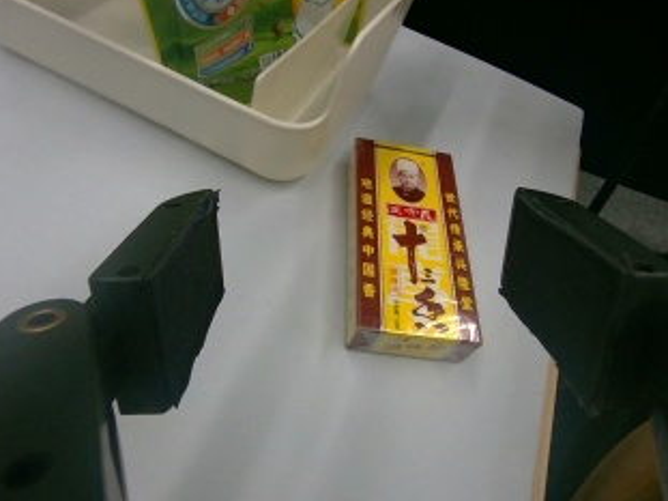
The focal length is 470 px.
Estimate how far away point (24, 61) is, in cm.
28.0
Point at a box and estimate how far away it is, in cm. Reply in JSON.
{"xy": [413, 302], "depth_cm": 21.4}
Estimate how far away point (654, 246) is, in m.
1.377
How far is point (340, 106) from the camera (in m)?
0.248
